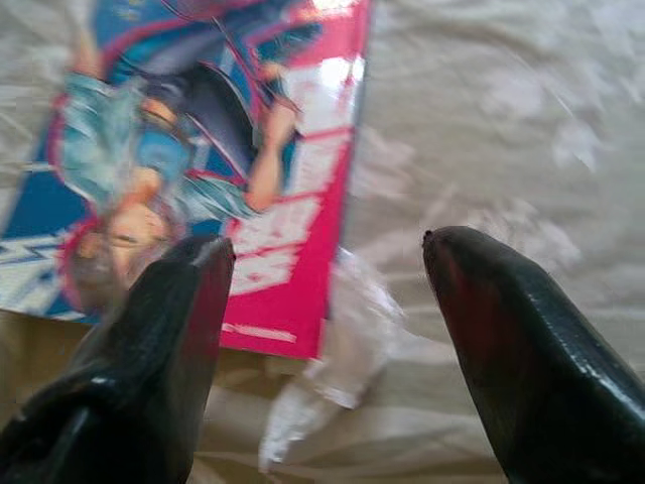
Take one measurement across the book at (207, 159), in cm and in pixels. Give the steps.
Real span ≈ 14.5 cm
Edge pixels: (42, 133), (345, 181)
Apparent span = √((345 − 42)² + (181 − 133)²) = 307 px
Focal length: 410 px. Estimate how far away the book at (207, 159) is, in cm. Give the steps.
Distance from the camera = focal length × real span ÷ apparent span = 410 × 14.5 ÷ 307 = 19.4 cm
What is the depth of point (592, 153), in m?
0.197
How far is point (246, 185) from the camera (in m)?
0.185
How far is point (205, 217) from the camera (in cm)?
18.0
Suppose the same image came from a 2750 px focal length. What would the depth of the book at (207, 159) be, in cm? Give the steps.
Distance from the camera = focal length × real span ÷ apparent span = 2750 × 14.5 ÷ 307 = 129.9 cm
